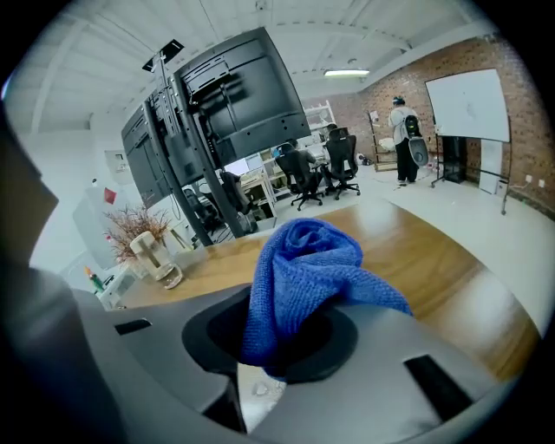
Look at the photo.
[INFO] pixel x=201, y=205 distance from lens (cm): 246.1
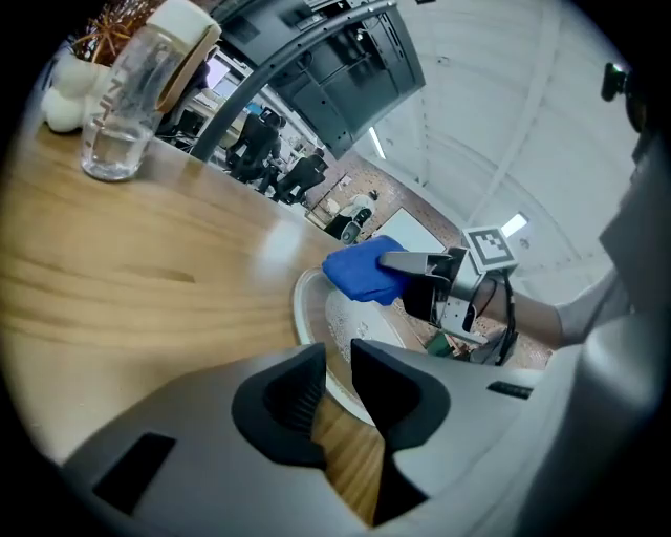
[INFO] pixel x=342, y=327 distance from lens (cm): 18.5
